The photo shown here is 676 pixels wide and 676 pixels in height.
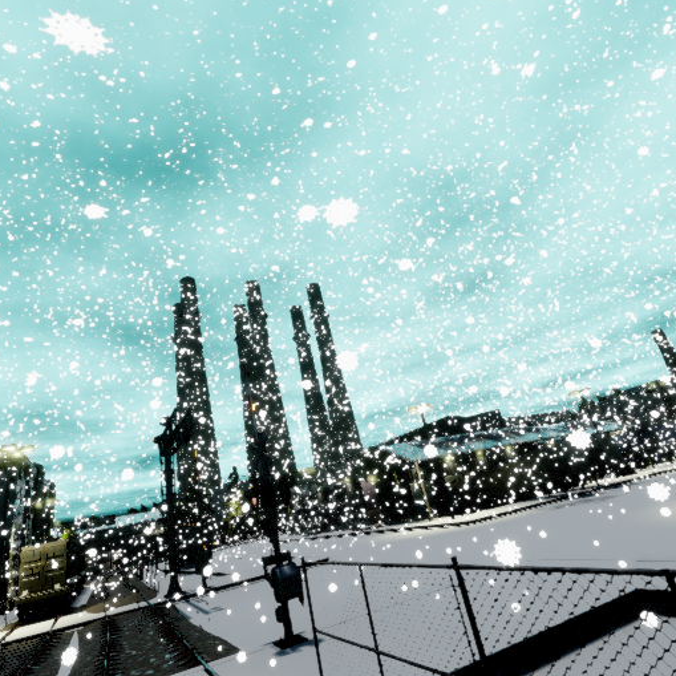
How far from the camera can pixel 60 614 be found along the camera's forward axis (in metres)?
25.2

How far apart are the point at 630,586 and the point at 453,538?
18482 mm

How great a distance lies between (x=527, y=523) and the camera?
27.4 metres

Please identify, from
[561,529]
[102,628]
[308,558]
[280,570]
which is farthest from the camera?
[308,558]

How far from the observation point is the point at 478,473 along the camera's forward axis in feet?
153

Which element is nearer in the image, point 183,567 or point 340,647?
point 340,647

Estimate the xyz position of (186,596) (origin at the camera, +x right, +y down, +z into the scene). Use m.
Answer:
(-8.38, 14.14, 23.24)

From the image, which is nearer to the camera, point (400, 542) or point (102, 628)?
point (102, 628)

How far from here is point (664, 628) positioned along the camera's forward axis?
8969 mm

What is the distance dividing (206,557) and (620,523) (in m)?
21.4

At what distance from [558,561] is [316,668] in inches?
358

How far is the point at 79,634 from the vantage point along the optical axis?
63.2ft

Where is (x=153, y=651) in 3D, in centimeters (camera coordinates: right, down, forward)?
(-576, 967, 1314)

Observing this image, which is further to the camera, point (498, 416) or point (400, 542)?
point (498, 416)

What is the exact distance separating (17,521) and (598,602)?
65.0m

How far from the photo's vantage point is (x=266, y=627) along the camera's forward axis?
549 inches

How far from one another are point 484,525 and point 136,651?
24.6 m

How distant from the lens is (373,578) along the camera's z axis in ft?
62.5

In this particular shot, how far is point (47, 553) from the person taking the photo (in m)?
26.0

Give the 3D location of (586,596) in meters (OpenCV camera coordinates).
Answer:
(5.35, 5.66, 10.08)

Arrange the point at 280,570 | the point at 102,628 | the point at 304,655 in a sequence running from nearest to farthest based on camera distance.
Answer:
1. the point at 304,655
2. the point at 280,570
3. the point at 102,628

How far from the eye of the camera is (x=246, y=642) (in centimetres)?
1267

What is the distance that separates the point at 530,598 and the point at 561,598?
72 centimetres
